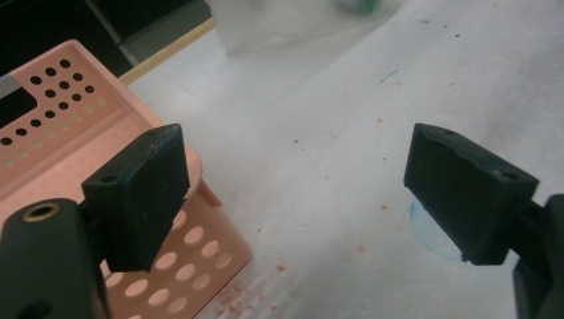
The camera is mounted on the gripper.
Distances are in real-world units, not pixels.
distance from the spot at pixel <430, 277> to the spot at pixel <329, 205> is roughly 66 millimeters
Measured from the camera, the spot at pixel <362, 174> is 187 millimeters away.
From where the picture was taken, the spot at pixel <329, 205> is about 180 millimeters away.
In the real scene, the spot at pixel <149, 221> and the spot at pixel <546, 88> are separated by 246 millimeters, point to point.
